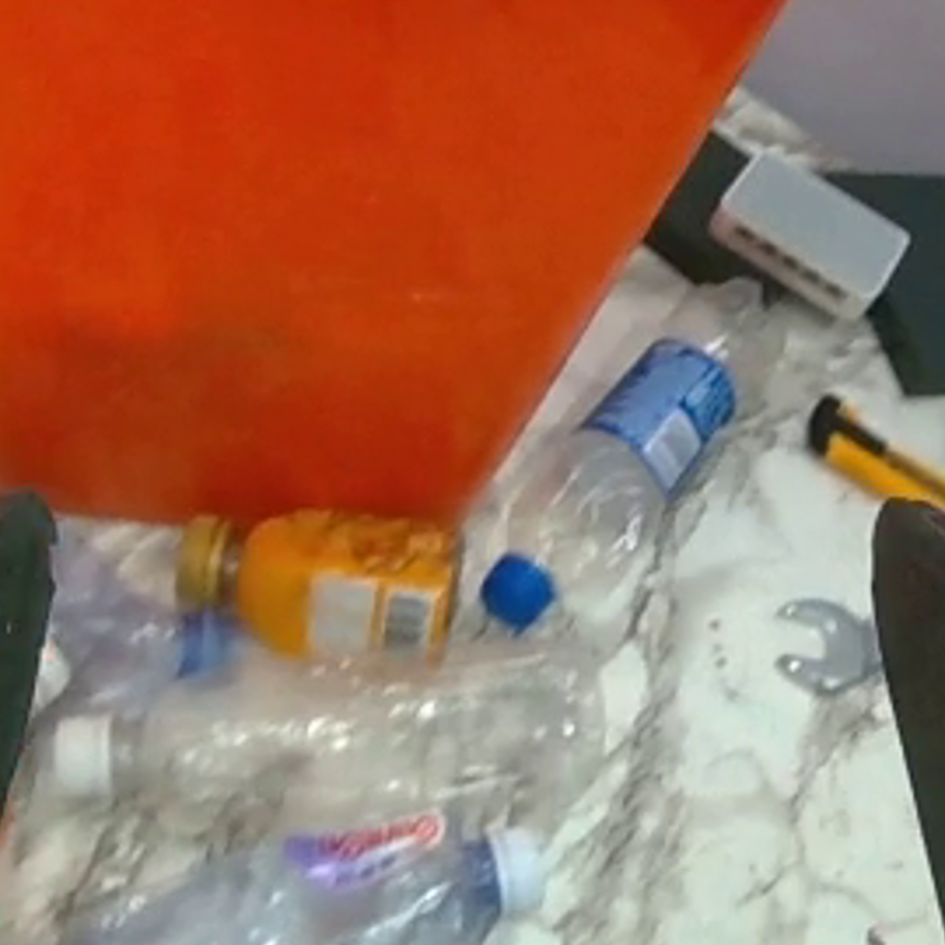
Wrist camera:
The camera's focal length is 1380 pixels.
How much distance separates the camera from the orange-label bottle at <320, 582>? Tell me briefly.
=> Along the camera's viewing axis, the orange-label bottle at <320, 582> is 21.9 in out.
